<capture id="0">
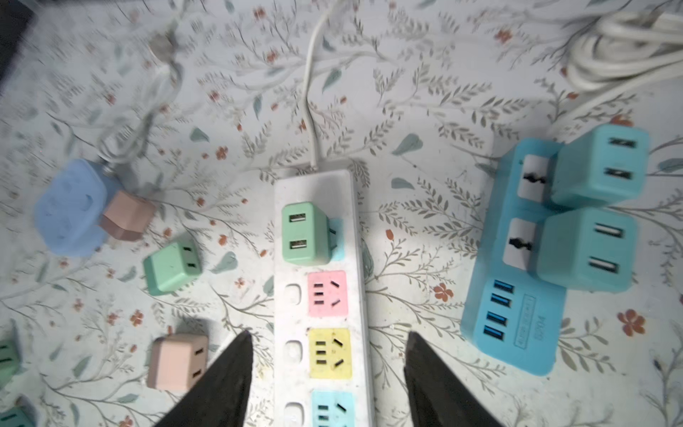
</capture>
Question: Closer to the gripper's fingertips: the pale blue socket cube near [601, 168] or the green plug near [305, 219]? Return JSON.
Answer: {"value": "green plug"}

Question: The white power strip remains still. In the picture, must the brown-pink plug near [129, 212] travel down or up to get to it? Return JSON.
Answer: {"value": "down"}

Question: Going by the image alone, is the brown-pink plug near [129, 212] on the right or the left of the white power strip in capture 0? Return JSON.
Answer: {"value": "left"}

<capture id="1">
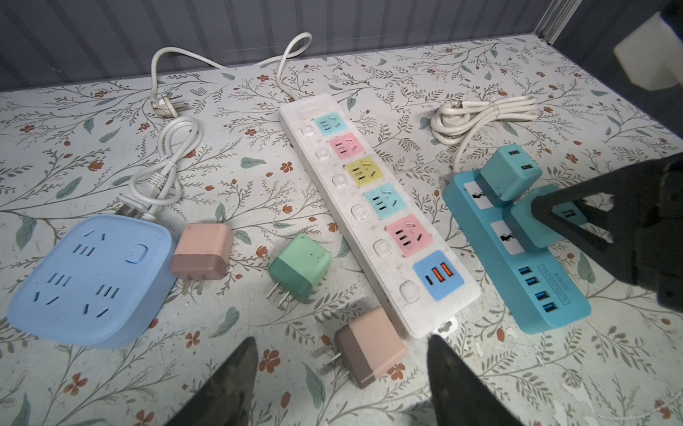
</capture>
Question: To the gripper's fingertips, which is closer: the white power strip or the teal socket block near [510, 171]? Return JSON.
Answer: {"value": "white power strip"}

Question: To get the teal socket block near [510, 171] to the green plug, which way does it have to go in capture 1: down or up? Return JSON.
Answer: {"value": "down"}

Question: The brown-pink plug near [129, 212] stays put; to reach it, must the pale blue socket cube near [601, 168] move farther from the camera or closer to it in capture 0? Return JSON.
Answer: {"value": "farther"}

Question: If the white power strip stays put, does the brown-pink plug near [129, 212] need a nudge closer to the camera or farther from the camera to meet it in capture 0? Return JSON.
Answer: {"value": "closer"}

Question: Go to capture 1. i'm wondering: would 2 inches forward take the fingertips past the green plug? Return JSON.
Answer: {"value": false}

